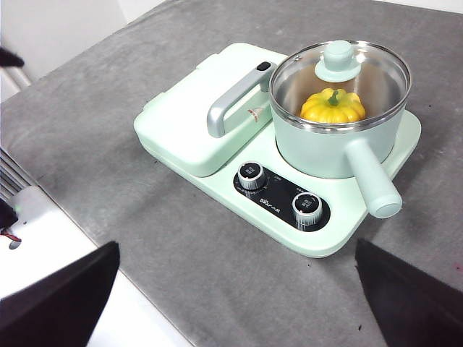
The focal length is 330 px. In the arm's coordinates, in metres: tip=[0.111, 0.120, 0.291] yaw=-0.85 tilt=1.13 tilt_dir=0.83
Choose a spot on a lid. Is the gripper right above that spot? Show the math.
Lid: pixel (340, 73)
Going straight down, the gripper lands: below the image
Offset right in the image: about 0.089 m
Offset up in the image: about 0.256 m
Image right, in the arm's axes = (cos(yaw), sin(yaw)) = (cos(-0.85), sin(-0.85)) = (0.660, -0.751)
Image up, in the arm's axes = (-sin(yaw), cos(yaw)) = (0.751, 0.660)
Move = offset right * image right + offset up * image up = 0.089 * (0.660, -0.751) + 0.256 * (0.751, 0.660) = (0.251, 0.102) m
Target = tip + move = (0.111, 0.120) + (0.251, 0.102) = (0.362, 0.222) m
Length of the move = sqrt(0.251^2 + 0.102^2) = 0.271 m
Lined up (within 0.02 m)? 0.271 >= 0.02, so no
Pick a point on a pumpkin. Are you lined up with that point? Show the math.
Pumpkin: pixel (332, 105)
Going straight down, the gripper lands: below the image
Offset right in the image: about 0.085 m
Offset up in the image: about 0.278 m
Image right, in the arm's axes = (cos(yaw), sin(yaw)) = (cos(-0.85), sin(-0.85)) = (0.660, -0.751)
Image up, in the arm's axes = (-sin(yaw), cos(yaw)) = (0.751, 0.660)
Move = offset right * image right + offset up * image up = 0.085 * (0.660, -0.751) + 0.278 * (0.751, 0.660) = (0.265, 0.120) m
Target = tip + move = (0.111, 0.120) + (0.265, 0.120) = (0.376, 0.240) m
Length of the move = sqrt(0.265^2 + 0.120^2) = 0.291 m
Lined up (within 0.02 m)? 0.291 >= 0.02, so no
